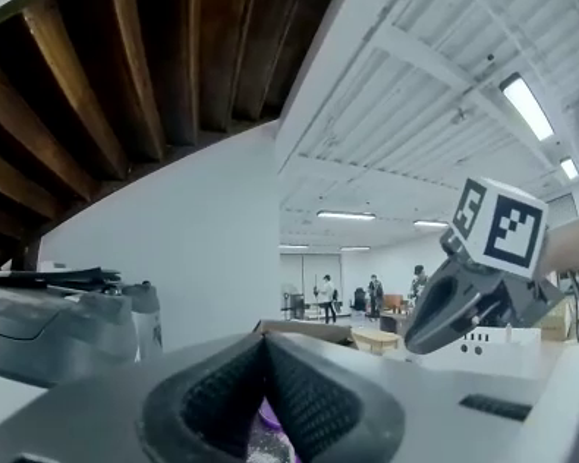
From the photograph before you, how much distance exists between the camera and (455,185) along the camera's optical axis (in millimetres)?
3530

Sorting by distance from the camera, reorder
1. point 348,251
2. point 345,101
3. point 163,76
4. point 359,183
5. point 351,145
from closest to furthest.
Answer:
point 163,76
point 345,101
point 351,145
point 359,183
point 348,251

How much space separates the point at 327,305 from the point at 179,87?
5521 millimetres

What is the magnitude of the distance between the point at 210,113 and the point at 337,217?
9.942 feet

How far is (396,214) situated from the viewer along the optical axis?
15.141 feet

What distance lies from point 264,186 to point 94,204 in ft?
4.106

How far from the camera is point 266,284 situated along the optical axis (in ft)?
5.330

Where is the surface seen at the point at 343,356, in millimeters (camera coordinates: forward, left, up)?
(83, -23, -50)

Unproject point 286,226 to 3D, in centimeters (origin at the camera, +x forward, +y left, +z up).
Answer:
(449.8, 5.6, 10.4)

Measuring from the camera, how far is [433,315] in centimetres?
22.3

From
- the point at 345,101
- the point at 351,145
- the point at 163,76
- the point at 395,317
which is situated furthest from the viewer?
the point at 395,317

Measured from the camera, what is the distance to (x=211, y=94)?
46.33 inches

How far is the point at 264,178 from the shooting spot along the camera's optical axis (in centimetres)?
172.5

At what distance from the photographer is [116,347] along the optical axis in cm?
27.1

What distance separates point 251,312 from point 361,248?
4666 millimetres

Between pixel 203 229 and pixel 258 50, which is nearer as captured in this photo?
pixel 258 50

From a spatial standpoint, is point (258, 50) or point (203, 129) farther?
point (203, 129)

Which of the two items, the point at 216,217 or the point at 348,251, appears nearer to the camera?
the point at 216,217

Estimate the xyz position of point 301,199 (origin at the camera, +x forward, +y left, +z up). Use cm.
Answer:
(383.1, -20.8, 54.7)

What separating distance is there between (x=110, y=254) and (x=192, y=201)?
0.664m

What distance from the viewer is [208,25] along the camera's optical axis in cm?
74.9

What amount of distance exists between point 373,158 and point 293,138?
1.329m

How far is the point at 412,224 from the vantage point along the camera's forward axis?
4.866 meters
